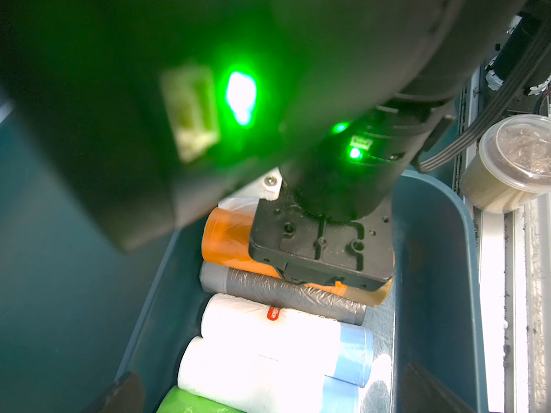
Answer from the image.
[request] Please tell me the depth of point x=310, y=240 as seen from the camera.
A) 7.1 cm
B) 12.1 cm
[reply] B
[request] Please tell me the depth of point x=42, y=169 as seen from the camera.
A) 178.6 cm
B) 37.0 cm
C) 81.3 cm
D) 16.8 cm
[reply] B
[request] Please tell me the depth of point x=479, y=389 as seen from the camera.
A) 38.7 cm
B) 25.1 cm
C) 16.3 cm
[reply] C
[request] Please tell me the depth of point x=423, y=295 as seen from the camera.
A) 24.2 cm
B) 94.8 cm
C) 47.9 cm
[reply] A
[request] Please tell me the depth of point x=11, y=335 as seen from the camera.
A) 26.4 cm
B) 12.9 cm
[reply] A
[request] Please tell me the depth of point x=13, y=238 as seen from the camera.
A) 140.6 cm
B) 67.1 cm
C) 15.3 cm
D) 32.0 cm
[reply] D
